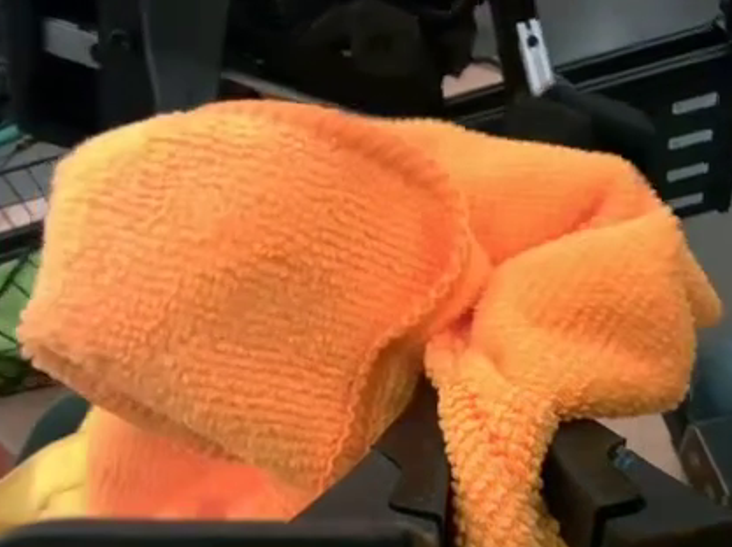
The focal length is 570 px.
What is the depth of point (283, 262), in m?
0.10
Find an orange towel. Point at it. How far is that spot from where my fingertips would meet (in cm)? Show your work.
Where the fingertips would meet: pixel (480, 412), depth ≈ 11.0 cm
Orange towel: pixel (301, 248), depth ≈ 10.3 cm
Forward = object depth − fingertip depth = 10.3 − 11.0 = -0.7 cm
Right of the fingertips ≈ -3.3 cm
Down from the fingertips ≈ -3.1 cm
Distance = √(forward² + right² + down²) = √((-0.7)² + (-3.3)² + (-3.1)²) = 4.6 cm
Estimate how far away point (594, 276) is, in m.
0.09
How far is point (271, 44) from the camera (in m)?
0.16
